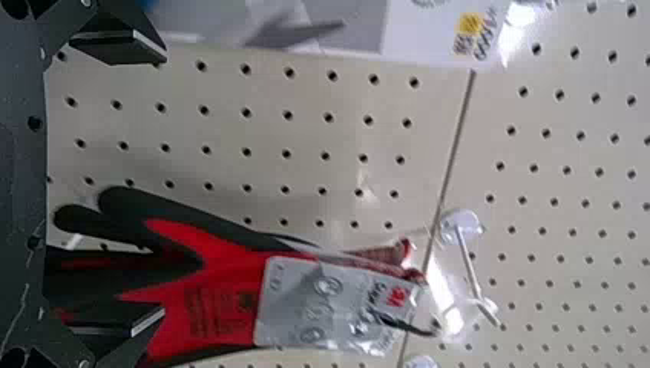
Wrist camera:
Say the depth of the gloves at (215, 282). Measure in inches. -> about 6.8 inches
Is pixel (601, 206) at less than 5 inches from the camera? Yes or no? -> no
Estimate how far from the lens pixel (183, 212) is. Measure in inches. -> about 6.0 inches
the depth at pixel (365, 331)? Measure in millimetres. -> about 199 millimetres
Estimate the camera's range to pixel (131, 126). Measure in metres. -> about 0.231 metres
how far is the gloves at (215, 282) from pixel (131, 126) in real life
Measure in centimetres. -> about 13.4 centimetres
